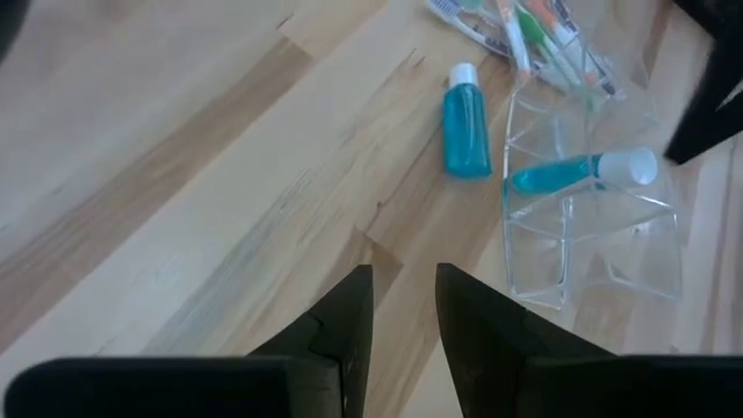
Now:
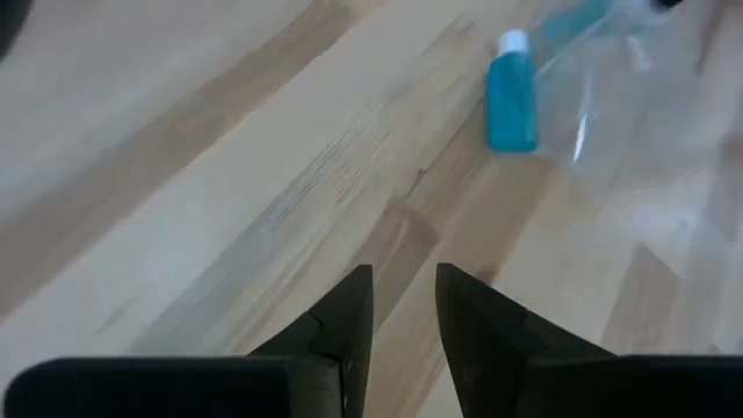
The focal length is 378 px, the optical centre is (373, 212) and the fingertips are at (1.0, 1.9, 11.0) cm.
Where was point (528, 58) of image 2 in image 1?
[477, 89]
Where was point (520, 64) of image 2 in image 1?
[470, 95]
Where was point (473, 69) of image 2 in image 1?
[427, 101]
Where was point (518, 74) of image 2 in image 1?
[469, 105]
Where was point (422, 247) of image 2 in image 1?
[387, 272]
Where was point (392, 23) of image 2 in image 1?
[348, 64]
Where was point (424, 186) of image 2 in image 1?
[384, 218]
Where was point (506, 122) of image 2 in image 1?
[460, 149]
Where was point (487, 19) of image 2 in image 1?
[438, 53]
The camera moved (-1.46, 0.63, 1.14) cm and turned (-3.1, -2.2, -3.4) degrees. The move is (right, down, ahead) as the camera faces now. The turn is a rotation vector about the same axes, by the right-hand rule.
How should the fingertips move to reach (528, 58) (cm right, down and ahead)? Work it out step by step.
In image 1: (477, 89)
Lens distortion: small, but the shift is too small to rely on once the turn is undone
Depth by eye ≈ 27.0 cm
Right of the camera ≈ 11.2 cm
Down from the camera ≈ -11.1 cm
From the fingertips = (right, down, depth) - fingertips = (11.2, -11.1, 27.0) - (1.0, 1.9, 11.0) = (10.2, -13.0, 16.0) cm
If I closed now, would that point be between the fingertips? no
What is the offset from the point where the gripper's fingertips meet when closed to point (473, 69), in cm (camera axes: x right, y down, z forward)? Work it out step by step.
In image 1: (427, 101)
Lens distortion: small
Corrected for the turn = (427, 101) rotated by (3.1, 2.2, 3.4) degrees = (450, 82)
Disparity in x = 450 - 473 = -23 px
Pixels from centre = 450 - 373 = 77 px
Depth = (focal length * move right - pixels from centre * move ahead) / disparity = (378 * (-1.46) - 77 * 1.14) / (-23) = (-551.88 - 87.78) / (-23) = -639.66 / (-23) = 27.8 cm
Right of the camera = (x - centre x) * depth / focal length = (473 - 373) * 27.8 / 378 = 7.4 cm
Down from the camera = (y - centre y) * depth / focal length = (69 - 212) * 27.8 / 378 = -10.5 cm
From the fingertips = (right, down, depth) - fingertips = (7.4, -10.5, 27.8) - (1.0, 1.9, 11.0) = (6.4, -12.4, 16.8) cm
If I closed now, would that point be between the fingertips? no
